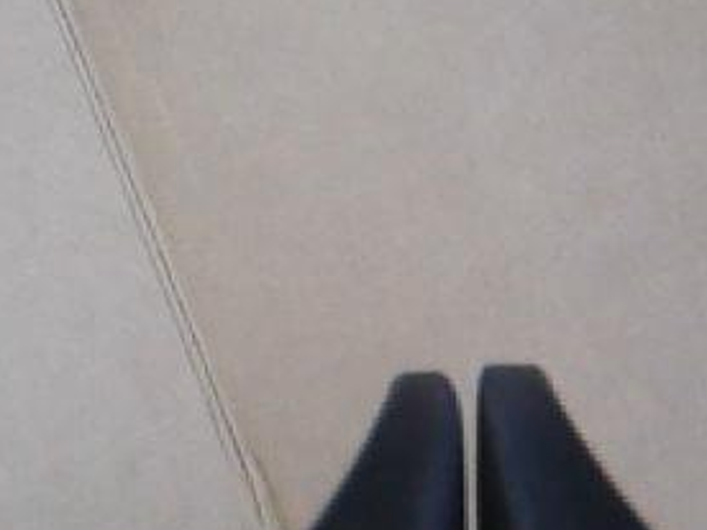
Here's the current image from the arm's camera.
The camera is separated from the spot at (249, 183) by 33.8 cm.
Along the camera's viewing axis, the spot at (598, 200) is 32.1 cm out.
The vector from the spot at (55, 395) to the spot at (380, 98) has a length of 11.2 cm.
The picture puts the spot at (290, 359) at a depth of 32.5 cm.
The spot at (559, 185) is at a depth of 32.3 cm.
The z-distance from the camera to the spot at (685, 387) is 30.7 cm.
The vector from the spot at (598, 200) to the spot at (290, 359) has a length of 8.8 cm.
